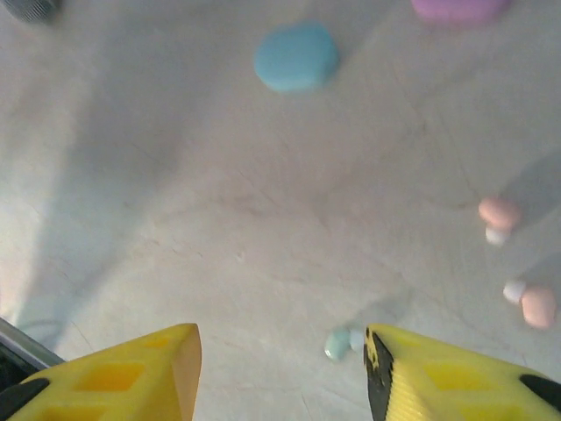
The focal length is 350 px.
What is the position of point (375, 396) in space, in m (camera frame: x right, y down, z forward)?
(0.024, 0.045, 0.083)

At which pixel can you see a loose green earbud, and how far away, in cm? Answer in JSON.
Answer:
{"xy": [339, 343], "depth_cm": 23.4}

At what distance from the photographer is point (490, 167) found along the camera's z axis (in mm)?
205

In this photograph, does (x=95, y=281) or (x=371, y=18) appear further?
(x=95, y=281)

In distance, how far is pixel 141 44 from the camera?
0.340m

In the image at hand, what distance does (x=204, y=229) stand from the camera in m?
0.290

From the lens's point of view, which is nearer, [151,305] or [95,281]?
[151,305]

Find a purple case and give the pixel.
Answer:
(459,10)

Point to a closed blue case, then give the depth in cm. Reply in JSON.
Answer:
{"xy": [295, 57], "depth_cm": 23.7}

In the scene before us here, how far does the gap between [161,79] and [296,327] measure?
25.4cm

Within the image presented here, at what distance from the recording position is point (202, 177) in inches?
11.63

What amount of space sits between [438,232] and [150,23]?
32.5cm

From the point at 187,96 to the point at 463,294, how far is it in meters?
0.267

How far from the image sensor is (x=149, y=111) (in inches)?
12.91

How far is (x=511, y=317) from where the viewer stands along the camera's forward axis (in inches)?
7.66

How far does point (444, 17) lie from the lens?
0.683ft

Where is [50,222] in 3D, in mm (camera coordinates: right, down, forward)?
(-252, 12, 381)

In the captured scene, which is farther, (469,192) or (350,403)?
(350,403)

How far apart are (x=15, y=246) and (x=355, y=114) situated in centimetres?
41.6

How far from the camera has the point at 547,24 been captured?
19.8 centimetres

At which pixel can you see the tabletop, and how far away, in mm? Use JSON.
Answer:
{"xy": [219, 194], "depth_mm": 286}
